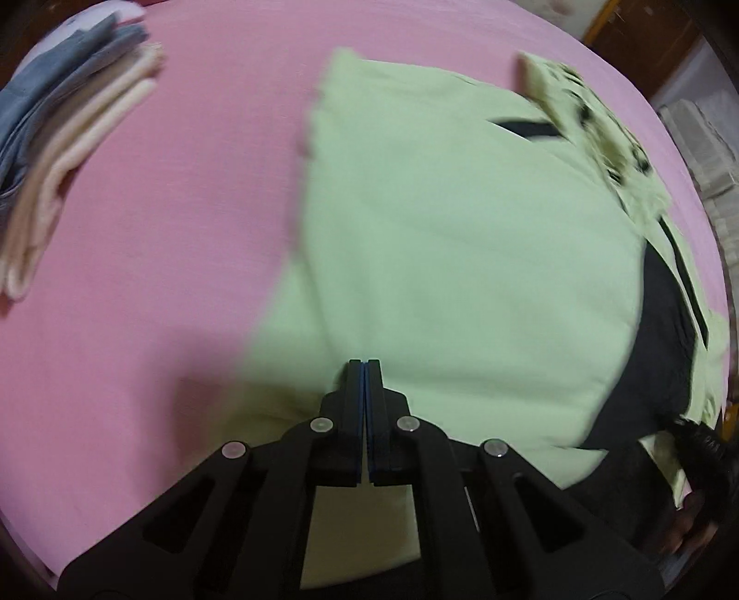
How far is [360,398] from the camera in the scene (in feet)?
0.29

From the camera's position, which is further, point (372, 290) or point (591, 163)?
point (591, 163)

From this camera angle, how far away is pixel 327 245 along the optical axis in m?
0.12

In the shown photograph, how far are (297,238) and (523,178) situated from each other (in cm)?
13.6

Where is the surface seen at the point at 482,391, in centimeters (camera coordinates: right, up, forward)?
(5.3, -4.3, 11.7)

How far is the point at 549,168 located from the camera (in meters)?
0.15

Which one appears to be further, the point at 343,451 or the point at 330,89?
the point at 330,89

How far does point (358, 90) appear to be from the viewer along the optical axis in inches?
5.39

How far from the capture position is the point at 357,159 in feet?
0.41

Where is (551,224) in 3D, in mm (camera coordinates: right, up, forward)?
(111, 44, 139)

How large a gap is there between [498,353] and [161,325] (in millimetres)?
157

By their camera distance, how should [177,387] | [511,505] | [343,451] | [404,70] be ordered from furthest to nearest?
1. [404,70]
2. [177,387]
3. [343,451]
4. [511,505]

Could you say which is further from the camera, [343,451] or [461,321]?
[461,321]

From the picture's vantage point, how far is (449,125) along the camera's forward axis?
14.3 centimetres

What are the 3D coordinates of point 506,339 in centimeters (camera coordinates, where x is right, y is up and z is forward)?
(6.6, -2.0, 12.0)

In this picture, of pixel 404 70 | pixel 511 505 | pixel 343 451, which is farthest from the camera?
pixel 404 70

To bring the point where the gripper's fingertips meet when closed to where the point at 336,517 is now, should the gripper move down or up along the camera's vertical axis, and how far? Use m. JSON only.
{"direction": "down", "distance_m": 0.059}

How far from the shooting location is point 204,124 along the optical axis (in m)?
0.11

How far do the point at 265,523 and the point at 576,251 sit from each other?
194 millimetres

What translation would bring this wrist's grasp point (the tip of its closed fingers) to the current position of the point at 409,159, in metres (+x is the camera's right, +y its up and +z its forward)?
(0.022, 0.105, 0.001)

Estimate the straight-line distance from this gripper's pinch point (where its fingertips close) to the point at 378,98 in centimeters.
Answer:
15.4

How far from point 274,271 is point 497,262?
0.10 m

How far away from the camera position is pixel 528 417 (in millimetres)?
118

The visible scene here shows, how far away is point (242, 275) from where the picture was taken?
116 mm

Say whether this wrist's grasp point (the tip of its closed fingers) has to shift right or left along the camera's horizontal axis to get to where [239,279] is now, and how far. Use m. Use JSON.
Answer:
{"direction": "left", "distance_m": 0.055}

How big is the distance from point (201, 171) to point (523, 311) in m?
0.18

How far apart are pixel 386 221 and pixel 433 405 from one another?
0.272ft
